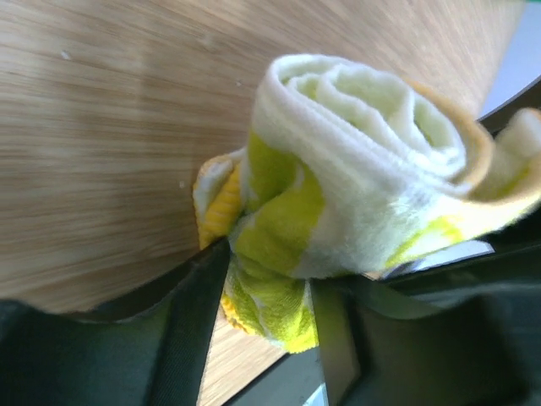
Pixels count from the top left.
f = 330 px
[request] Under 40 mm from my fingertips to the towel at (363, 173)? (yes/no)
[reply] no
